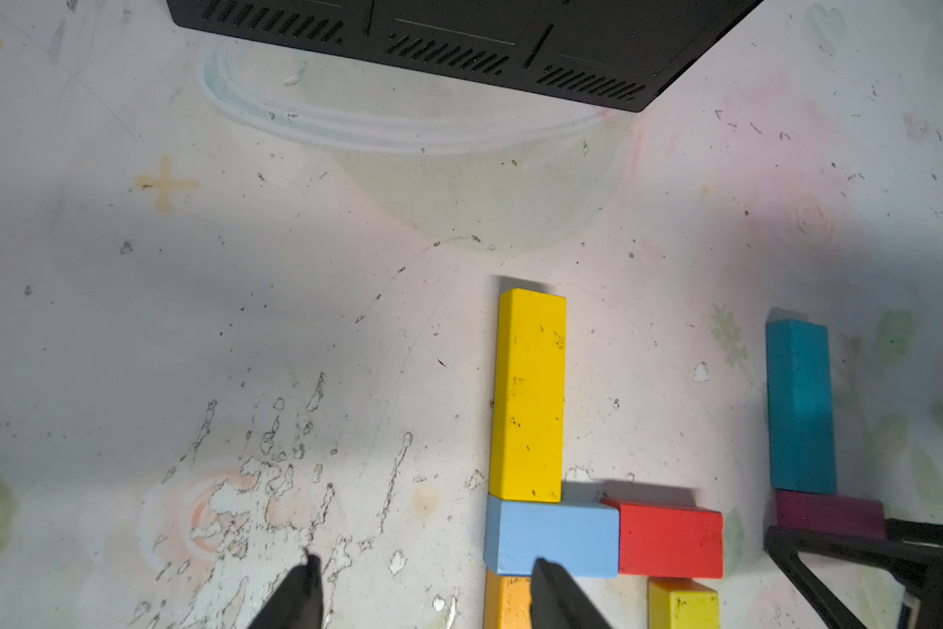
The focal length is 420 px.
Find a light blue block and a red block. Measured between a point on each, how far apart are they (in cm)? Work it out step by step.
Light blue block: at (565, 532), depth: about 18.8 cm
Red block: at (670, 543), depth: about 20.1 cm
Gap in the image plane: about 5.6 cm
Depth gap = 20.1 - 18.8 = 1.3 cm
Distance = sqrt(gap in the image plane^2 + depth gap^2) = sqrt(5.6^2 + 1.3^2) = 5.7 cm
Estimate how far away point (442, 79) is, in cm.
22.1
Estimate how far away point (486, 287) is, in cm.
21.1
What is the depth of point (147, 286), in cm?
17.3
